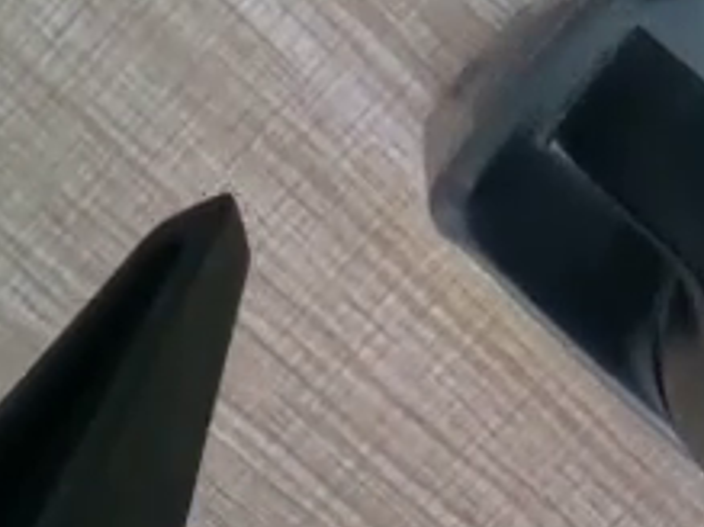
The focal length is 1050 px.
Query: The spot at pixel (470, 355) is how far from the camera? I need it in cm.
Result: 19.8 cm
Query: Please report the distance between the lens and the spot at pixel (4, 335). I need it in cm.
Result: 20.1 cm
Query: Is the spot at pixel (618, 432) nearer to the point the photo was taken from than the spot at pixel (171, 506)? Return a boolean.
Result: False
Query: Measure the spot at pixel (75, 239) to the spot at pixel (618, 432), straight line. I need it in cm.
Result: 10.6 cm
Query: please estimate depth for the spot at pixel (278, 178)
I need it in cm.
Result: 19.4 cm
Query: Would the spot at pixel (98, 159) be more than 30 cm from the camera in this shot? Return a boolean.
Result: False
Query: How far does the camera sit from the spot at pixel (75, 239)? I need it in cm.
Result: 19.8 cm
